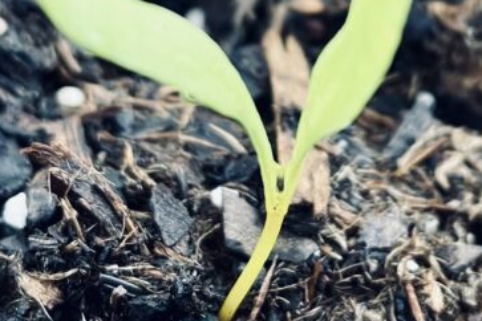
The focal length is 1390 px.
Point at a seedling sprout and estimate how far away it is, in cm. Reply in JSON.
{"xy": [222, 81], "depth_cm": 11.9}
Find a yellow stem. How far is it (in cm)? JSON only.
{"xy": [258, 252], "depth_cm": 13.0}
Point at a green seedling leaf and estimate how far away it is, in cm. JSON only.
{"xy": [364, 28], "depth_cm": 11.4}
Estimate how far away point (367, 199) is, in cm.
14.5
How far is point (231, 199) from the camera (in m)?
0.140
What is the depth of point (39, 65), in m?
0.151
